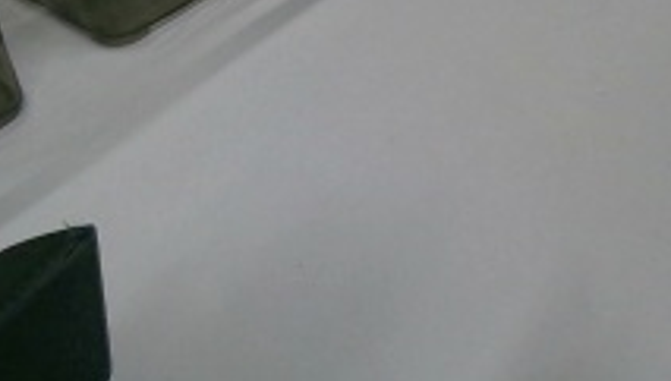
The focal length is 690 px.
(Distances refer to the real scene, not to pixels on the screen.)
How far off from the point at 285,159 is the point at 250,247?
0.032m

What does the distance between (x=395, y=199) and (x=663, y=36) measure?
12.9 cm

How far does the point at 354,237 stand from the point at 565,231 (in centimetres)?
5.6

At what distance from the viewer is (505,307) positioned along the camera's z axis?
16.2cm

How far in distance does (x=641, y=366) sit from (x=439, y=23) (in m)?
0.137

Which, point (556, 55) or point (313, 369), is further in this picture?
point (556, 55)

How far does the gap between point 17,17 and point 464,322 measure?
0.589 ft

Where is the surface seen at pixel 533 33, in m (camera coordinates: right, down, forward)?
(0.070, -0.055, 0.238)

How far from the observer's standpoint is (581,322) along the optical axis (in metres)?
0.159

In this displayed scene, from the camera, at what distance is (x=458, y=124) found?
20.5 cm

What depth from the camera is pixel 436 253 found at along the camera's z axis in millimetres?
172

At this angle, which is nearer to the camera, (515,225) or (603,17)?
(515,225)

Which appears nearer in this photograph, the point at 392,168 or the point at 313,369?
the point at 313,369

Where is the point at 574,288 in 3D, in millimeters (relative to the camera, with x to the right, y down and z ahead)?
(59, 24, 166)

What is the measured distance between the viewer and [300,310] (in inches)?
6.27

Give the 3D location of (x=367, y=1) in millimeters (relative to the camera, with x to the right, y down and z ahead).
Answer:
(12, -68, 248)

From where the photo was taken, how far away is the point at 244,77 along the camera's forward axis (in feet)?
0.712

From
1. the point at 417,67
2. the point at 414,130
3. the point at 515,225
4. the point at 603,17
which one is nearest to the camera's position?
the point at 515,225

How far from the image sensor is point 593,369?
151 millimetres

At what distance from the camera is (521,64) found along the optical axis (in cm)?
22.6

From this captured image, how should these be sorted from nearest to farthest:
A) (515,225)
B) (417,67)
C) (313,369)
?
(313,369)
(515,225)
(417,67)

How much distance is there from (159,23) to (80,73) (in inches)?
1.32

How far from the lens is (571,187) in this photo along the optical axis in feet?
0.620
